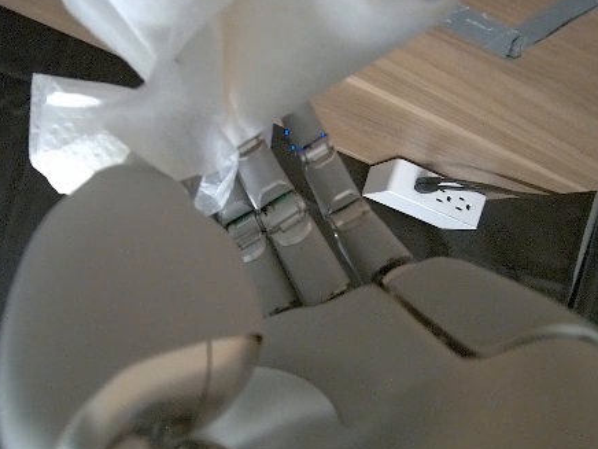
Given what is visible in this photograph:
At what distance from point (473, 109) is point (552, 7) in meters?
0.11

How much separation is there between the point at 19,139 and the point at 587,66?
0.56 meters

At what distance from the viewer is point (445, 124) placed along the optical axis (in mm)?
333

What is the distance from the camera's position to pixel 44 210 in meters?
0.36

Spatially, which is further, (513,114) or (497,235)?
(497,235)

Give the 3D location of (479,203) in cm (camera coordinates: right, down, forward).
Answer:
(22.9, -2.3, 45.2)

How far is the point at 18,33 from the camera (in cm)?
35.3

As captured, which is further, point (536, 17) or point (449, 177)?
point (449, 177)

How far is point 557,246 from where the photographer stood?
52.3 cm

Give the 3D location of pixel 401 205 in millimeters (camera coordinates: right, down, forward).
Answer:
(137, -24, 461)

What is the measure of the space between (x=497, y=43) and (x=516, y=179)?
219mm

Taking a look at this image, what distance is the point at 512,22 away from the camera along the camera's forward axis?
0.21m

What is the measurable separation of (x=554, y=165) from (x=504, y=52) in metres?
0.17

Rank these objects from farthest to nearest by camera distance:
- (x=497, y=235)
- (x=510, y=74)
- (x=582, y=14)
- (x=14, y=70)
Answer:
(x=497, y=235) > (x=14, y=70) > (x=510, y=74) > (x=582, y=14)

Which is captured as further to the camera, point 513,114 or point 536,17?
point 513,114

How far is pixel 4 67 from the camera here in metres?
0.35

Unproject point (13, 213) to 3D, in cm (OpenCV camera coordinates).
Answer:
(-37.9, -1.5, 34.5)

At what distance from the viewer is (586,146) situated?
308 mm

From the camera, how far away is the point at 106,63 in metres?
0.38

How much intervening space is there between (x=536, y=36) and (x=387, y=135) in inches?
7.02

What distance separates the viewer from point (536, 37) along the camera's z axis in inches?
8.51

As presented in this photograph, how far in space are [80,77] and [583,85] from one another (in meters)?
0.50

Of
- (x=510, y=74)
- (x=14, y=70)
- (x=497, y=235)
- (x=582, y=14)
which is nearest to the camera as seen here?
(x=582, y=14)
